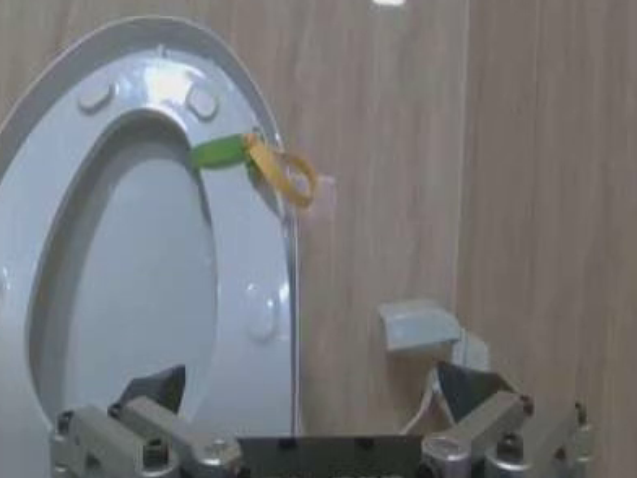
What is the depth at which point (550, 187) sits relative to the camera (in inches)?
25.65

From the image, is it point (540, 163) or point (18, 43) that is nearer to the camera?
point (540, 163)

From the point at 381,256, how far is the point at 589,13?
18.58 inches

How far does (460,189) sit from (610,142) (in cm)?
42.3

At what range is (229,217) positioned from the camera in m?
0.591

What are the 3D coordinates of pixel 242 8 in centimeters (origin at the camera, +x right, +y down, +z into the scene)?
(-13.7, -31.1, 92.2)

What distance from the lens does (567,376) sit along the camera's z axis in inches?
23.59

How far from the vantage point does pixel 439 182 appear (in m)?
0.962

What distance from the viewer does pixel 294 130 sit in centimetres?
94.0

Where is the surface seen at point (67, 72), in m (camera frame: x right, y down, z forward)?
(-0.321, -0.160, 0.644)

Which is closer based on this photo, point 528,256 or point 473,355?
point 528,256

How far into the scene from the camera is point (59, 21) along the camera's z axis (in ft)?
2.940

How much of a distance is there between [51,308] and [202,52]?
0.300 metres

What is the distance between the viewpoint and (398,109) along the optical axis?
3.122 feet

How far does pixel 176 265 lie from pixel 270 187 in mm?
138

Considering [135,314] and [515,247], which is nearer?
[135,314]

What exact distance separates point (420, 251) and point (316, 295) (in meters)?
0.199

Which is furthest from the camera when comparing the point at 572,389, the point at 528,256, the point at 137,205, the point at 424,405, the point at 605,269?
the point at 424,405

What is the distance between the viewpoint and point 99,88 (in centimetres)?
62.6

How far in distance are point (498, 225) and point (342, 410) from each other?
0.371m

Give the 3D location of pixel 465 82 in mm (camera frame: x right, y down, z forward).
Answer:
(265, -216, 955)

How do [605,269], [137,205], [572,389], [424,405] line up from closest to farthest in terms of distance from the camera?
[605,269], [572,389], [137,205], [424,405]

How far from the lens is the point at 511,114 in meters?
0.763
